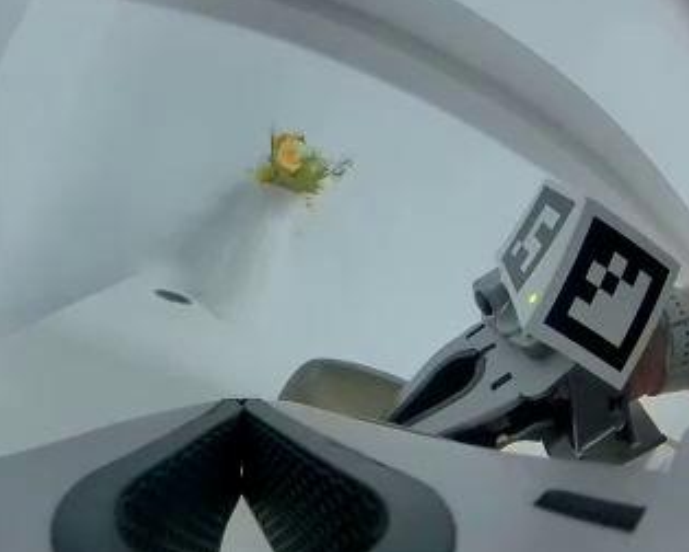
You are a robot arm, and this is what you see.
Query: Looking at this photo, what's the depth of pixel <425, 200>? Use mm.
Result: 761 millimetres
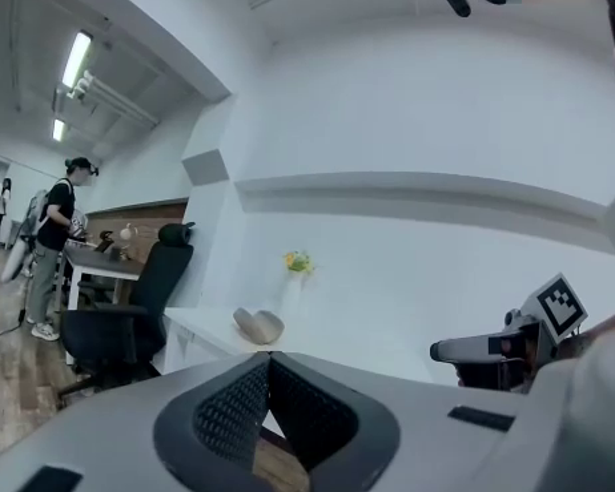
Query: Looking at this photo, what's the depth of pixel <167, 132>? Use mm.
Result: 2004 millimetres
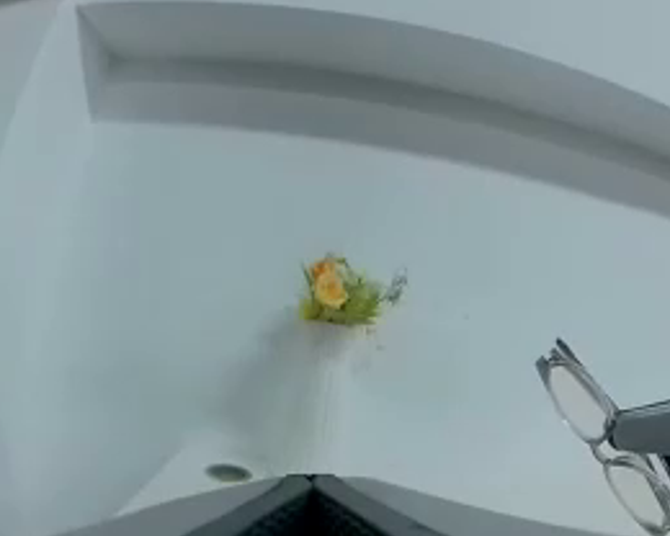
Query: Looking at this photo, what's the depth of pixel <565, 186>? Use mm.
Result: 746 millimetres
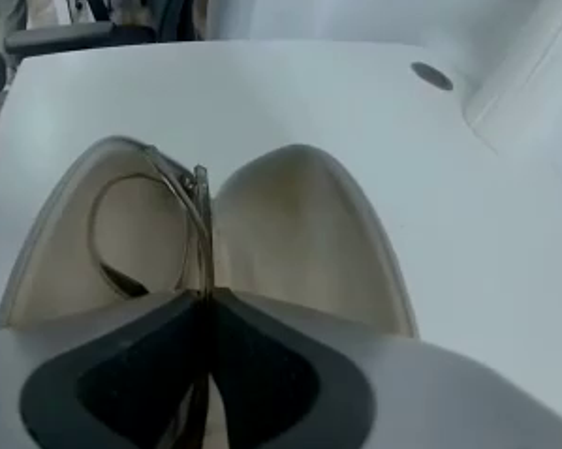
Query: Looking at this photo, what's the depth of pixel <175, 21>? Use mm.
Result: 521 millimetres
